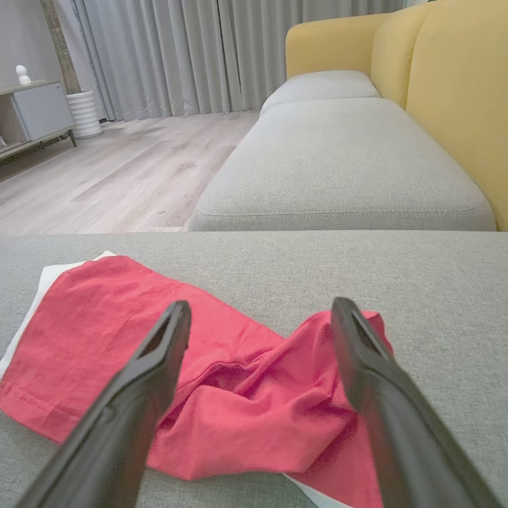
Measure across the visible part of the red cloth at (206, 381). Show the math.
Physical size ~ 12.2 cm
Edge pixels: (180, 478), (227, 305)
Apparent size = sqrt((227 - 180)**2 + (478 - 305)**2) = 179 px
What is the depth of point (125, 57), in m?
3.448
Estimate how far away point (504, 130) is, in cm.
60.6
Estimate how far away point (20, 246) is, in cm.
53.6
